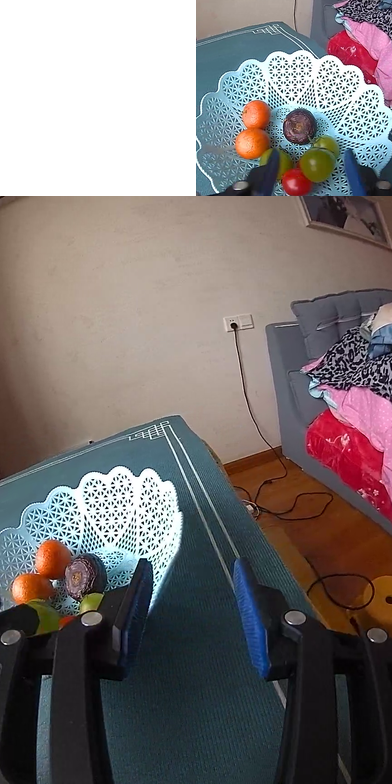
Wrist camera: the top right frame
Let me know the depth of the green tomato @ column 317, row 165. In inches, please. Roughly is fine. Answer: 5 inches
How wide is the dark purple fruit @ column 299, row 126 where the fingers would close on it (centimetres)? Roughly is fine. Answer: 4 centimetres
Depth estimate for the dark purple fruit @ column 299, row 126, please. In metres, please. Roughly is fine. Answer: 0.19 metres
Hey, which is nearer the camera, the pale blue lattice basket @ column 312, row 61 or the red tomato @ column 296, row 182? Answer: the red tomato
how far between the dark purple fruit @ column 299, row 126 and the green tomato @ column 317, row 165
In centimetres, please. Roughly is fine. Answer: 6 centimetres
